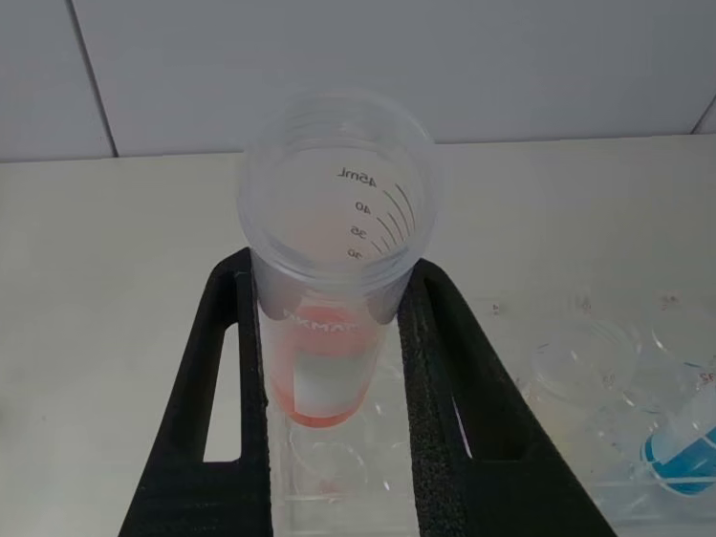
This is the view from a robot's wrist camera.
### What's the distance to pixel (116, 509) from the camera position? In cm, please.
about 27cm

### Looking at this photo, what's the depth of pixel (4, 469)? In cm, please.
about 28cm

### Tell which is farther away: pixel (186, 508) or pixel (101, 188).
pixel (101, 188)

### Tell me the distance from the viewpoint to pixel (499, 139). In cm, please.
about 45cm

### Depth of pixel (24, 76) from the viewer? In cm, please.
about 35cm

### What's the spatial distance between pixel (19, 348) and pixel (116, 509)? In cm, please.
about 11cm

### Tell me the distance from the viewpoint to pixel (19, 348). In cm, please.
about 32cm

